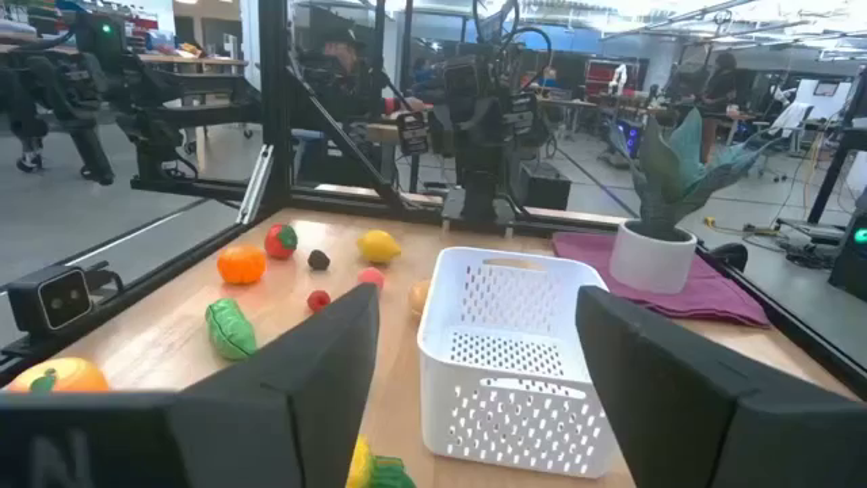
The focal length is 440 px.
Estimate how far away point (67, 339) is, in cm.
38.9
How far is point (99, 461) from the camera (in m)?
0.037
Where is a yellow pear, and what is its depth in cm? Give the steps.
Pixel: (377, 244)
Endpoints: (367, 232), (388, 260)
Span in the image = √((388 - 367)² + (260 - 232)²) = 35 px
Real span ≈ 4.8 cm
Depth = focal length · real span / span in the image = 440 · 4.8 / 35 = 60.3 cm
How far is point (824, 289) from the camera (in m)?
2.900
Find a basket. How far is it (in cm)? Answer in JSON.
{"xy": [512, 414], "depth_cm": 27.6}
